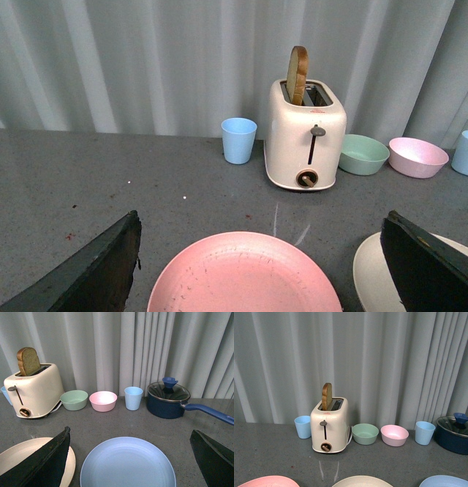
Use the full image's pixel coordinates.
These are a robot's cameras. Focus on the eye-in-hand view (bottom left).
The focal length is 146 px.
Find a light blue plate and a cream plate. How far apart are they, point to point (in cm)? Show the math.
Light blue plate: at (128, 463), depth: about 39.0 cm
Cream plate: at (14, 456), depth: about 39.0 cm
Difference across the image: about 30.7 cm
Depth difference = 39.0 - 39.0 = 0.0 cm
Distance = sqrt(difference across the image^2 + depth difference^2) = sqrt(30.7^2 + 0.0^2) = 30.7 cm
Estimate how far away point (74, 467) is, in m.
0.355
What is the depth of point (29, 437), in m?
0.474
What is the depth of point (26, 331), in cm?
61.3
